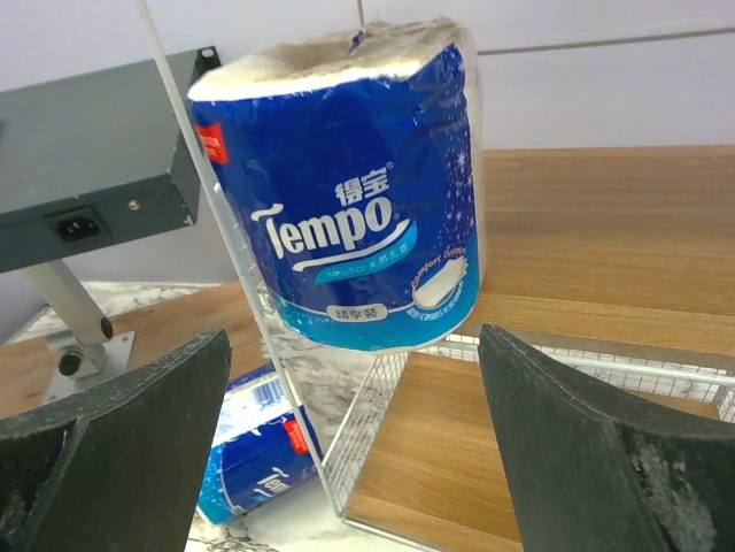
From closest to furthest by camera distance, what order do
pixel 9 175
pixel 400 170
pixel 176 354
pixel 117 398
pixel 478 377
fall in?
pixel 117 398, pixel 176 354, pixel 400 170, pixel 9 175, pixel 478 377

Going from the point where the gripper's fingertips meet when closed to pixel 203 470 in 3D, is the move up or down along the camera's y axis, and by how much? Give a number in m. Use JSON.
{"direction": "down", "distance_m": 0.034}

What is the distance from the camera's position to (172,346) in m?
0.586

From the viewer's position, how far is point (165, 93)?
40.1 centimetres

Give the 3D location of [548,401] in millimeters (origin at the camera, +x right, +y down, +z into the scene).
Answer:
(36, 25, 91)

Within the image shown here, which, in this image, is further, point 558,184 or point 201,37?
point 201,37

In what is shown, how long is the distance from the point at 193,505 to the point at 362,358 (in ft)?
1.376

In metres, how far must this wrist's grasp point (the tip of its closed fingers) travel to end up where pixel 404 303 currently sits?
0.032

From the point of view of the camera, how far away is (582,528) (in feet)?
0.253

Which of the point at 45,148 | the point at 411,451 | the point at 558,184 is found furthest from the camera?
the point at 411,451

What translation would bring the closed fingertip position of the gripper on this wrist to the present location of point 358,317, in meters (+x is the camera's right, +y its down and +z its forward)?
(0.001, -0.004, 0.029)

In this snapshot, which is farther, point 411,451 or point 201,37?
point 201,37

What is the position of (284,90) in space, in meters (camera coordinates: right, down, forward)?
(-0.026, -0.057, 0.135)

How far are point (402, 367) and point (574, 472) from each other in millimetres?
439

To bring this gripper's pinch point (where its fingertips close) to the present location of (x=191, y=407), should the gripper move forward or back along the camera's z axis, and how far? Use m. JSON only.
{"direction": "back", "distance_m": 0.032}

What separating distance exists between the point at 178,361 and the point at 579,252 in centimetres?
19.6

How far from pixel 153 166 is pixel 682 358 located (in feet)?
1.012

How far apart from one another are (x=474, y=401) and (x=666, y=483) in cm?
40.8

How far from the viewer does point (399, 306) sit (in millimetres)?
173

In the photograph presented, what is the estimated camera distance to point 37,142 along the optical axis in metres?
0.355

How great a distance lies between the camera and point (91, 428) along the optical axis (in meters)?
0.076

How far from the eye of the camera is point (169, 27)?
47.6cm

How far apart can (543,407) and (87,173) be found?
12.69 inches

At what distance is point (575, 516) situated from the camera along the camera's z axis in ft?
0.260

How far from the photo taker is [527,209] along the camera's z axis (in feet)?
0.880

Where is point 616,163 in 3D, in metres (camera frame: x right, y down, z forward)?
(0.161, -0.075, 0.293)

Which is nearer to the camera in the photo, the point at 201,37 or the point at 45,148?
the point at 45,148
